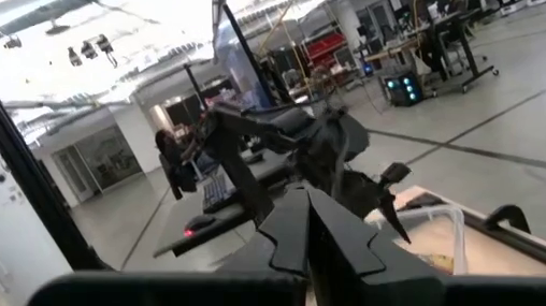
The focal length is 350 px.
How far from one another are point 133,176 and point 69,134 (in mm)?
1068

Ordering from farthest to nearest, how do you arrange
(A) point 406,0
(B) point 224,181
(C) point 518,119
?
1. (A) point 406,0
2. (C) point 518,119
3. (B) point 224,181

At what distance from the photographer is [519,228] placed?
25.99 inches

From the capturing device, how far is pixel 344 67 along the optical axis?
5695mm

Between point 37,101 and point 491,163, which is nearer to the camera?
point 491,163

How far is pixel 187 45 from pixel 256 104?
4.261 m

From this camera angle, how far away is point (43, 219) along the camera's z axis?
2.188 ft

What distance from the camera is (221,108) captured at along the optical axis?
2.225 ft

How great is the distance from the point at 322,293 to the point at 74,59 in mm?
5614

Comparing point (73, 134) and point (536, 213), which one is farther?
point (73, 134)

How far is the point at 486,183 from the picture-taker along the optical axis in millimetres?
2520

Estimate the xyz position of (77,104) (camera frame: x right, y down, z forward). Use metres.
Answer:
(-2.773, -0.689, 4.948)

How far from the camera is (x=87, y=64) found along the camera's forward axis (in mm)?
4865

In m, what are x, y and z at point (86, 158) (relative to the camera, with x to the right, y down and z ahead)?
(-2.719, 0.076, 5.099)

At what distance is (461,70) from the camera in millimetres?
5158

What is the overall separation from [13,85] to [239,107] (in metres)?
5.032

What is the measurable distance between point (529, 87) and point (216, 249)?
375.0cm

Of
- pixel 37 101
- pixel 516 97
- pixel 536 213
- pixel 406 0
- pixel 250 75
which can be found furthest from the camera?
pixel 406 0

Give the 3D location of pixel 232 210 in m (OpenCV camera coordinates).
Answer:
(-0.148, 0.213, 1.296)

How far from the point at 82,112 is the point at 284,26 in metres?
3.255

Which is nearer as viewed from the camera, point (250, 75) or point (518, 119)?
point (250, 75)

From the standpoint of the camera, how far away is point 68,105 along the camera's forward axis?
16.150 feet

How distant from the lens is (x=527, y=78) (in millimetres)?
4036
